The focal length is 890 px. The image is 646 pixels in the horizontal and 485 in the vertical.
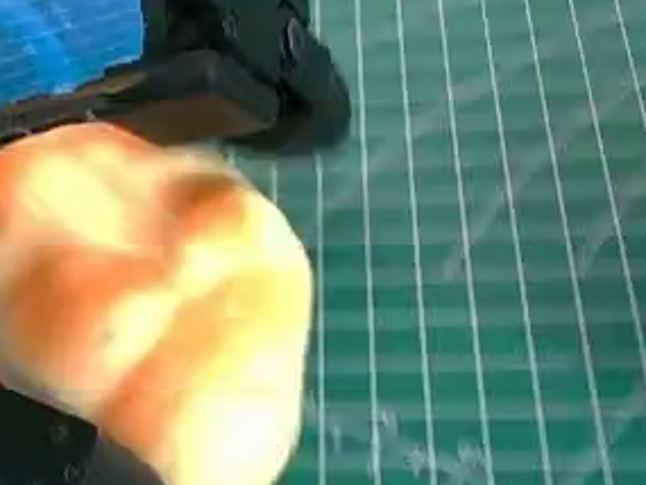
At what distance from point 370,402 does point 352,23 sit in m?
0.095

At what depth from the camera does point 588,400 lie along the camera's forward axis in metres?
0.162

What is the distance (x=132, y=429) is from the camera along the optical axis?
0.404ft

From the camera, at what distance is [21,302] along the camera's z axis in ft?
0.412

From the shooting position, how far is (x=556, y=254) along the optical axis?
0.587 feet

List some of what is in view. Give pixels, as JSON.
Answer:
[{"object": "round bread roll", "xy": [123, 329]}]

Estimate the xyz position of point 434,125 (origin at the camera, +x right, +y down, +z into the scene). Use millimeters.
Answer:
(23, -24, 198)

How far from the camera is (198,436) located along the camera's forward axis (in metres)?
0.126

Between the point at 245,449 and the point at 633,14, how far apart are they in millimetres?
138

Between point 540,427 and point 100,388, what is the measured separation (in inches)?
3.10

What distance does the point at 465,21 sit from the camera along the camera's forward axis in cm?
21.4

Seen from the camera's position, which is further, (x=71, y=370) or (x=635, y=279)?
(x=635, y=279)

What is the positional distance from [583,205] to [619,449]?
0.165 ft

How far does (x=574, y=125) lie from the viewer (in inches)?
7.71

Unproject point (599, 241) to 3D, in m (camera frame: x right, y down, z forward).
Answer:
(0.051, 0.000, 0.180)

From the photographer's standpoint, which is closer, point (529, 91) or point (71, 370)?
point (71, 370)

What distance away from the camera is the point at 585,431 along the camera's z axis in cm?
15.9

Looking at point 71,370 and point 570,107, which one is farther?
point 570,107
